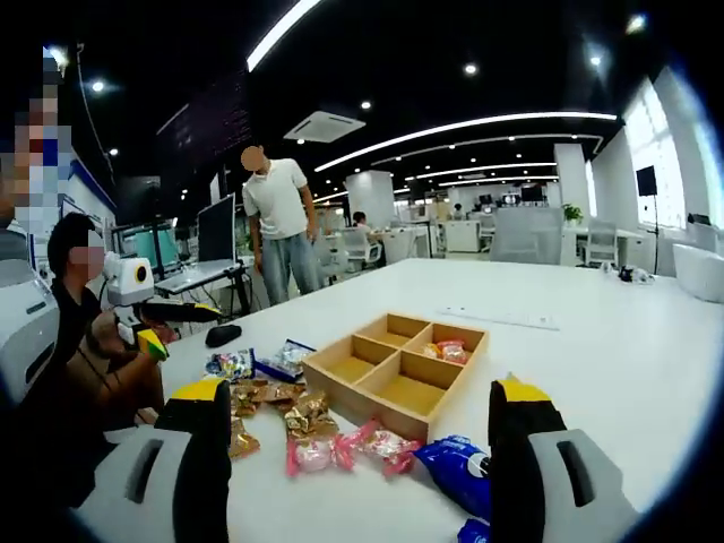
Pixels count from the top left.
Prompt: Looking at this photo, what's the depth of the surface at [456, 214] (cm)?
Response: 529.3 centimeters

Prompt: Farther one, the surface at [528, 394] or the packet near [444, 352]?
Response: the packet near [444, 352]

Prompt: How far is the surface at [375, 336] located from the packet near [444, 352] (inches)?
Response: 5.6 inches

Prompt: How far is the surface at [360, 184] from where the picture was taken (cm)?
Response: 527.1 centimeters

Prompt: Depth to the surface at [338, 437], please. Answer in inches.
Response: 8.3 inches

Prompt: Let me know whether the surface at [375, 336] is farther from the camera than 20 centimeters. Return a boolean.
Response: true

